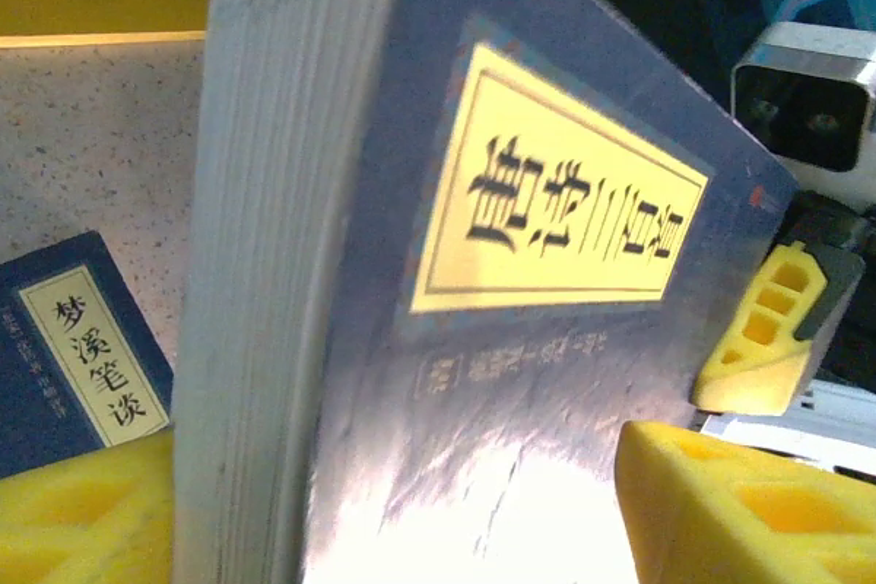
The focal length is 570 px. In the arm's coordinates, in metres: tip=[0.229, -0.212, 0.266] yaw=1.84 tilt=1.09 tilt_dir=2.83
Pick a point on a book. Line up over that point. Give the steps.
Book: at (67, 375)
Spot straight below the gripper: (44, 449)
Offset right in the picture ~ 0.002 m
Offset up in the picture ~ 0.033 m
Picture right, in the arm's axes = (cos(yaw), sin(yaw)) = (cos(1.84), sin(1.84)) = (-0.266, 0.964)
Picture up, in the arm's axes = (-sin(yaw), cos(yaw)) = (-0.964, -0.266)
Move = offset right * picture right + offset up * picture up = 0.002 * (-0.266, 0.964) + 0.033 * (-0.964, -0.266) = (-0.032, -0.007) m
New position = tip + move = (0.229, -0.212) + (-0.032, -0.007) = (0.197, -0.219) m
Distance to move = sqrt((-0.032)**2 + (-0.007)**2) = 0.033 m
Lined up to begin with (within 0.02 m)? 0.033 >= 0.02, so no
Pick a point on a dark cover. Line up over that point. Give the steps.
Dark cover: at (473, 416)
Spot straight below the gripper: (44, 449)
Offset right in the picture ~ -0.009 m (measured parallel to the ground, though from here the point appears right of the landing spot)
Offset up in the picture ~ 0.004 m
Picture right, in the arm's axes = (cos(yaw), sin(yaw)) = (cos(1.84), sin(1.84)) = (-0.266, 0.964)
Picture up, in the arm's axes = (-sin(yaw), cos(yaw)) = (-0.964, -0.266)
Move = offset right * picture right + offset up * picture up = -0.009 * (-0.266, 0.964) + 0.004 * (-0.964, -0.266) = (-0.001, -0.010) m
New position = tip + move = (0.229, -0.212) + (-0.001, -0.010) = (0.228, -0.222) m
Distance to move = sqrt((-0.001)**2 + (-0.010)**2) = 0.010 m
Lined up to begin with (within 0.02 m)? 0.010 < 0.02, so yes
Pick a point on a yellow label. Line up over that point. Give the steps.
Yellow label: at (67, 307)
Spot straight below the gripper: (44, 449)
Offset right in the picture ~ -0.005 m (measured parallel to the ground, though from here the point appears right of the landing spot)
Offset up in the picture ~ 0.064 m
Picture right, in the arm's axes = (cos(yaw), sin(yaw)) = (cos(1.84), sin(1.84)) = (-0.266, 0.964)
Picture up, in the arm's axes = (-sin(yaw), cos(yaw)) = (-0.964, -0.266)
Move = offset right * picture right + offset up * picture up = -0.005 * (-0.266, 0.964) + 0.064 * (-0.964, -0.266) = (-0.060, -0.022) m
New position = tip + move = (0.229, -0.212) + (-0.060, -0.022) = (0.169, -0.234) m
Distance to move = sqrt((-0.060)**2 + (-0.022)**2) = 0.064 m
Lined up to begin with (within 0.02 m)? 0.064 >= 0.02, so no
